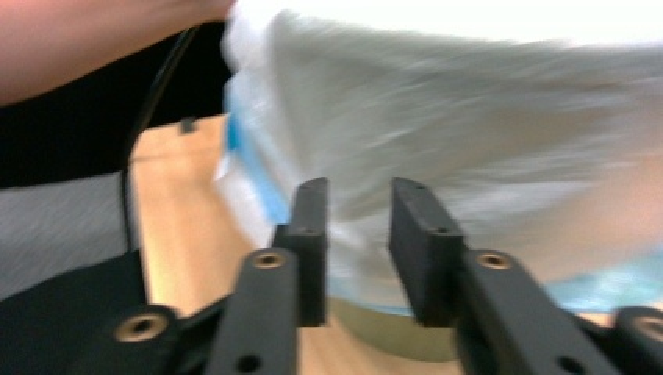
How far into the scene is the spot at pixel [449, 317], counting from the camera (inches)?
3.0
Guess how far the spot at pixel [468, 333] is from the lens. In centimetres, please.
6.7
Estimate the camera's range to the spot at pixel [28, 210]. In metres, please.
1.317
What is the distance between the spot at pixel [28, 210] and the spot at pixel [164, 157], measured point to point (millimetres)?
1329
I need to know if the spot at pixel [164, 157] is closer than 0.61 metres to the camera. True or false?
True.
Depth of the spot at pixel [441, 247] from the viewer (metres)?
0.072
